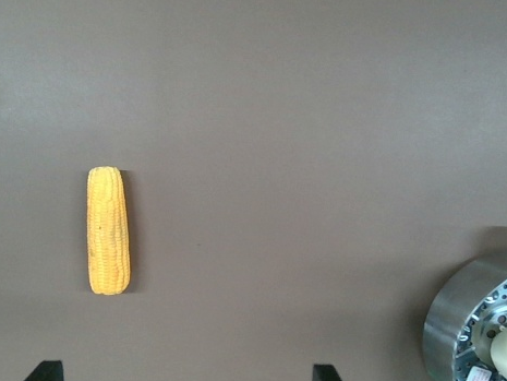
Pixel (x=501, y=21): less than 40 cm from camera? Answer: No
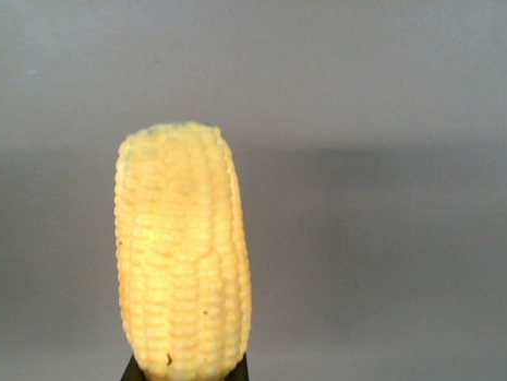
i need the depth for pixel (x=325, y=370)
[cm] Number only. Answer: 36.3
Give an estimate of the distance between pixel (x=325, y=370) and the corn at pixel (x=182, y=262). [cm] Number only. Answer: 28.6
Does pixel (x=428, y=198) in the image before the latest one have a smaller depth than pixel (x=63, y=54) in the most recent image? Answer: No
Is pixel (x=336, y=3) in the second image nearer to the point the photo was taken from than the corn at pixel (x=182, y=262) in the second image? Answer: No
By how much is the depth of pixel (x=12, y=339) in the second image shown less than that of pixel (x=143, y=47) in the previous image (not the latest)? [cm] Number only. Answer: 18.6
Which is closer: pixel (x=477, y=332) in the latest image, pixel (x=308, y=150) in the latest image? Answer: pixel (x=308, y=150) in the latest image
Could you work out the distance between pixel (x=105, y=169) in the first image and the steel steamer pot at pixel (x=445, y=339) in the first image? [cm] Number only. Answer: 45.2
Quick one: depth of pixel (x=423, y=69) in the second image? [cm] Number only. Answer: 31.1
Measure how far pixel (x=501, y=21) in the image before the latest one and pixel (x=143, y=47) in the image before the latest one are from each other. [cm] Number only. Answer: 43.6
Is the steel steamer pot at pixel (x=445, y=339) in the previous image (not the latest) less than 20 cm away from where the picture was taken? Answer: No
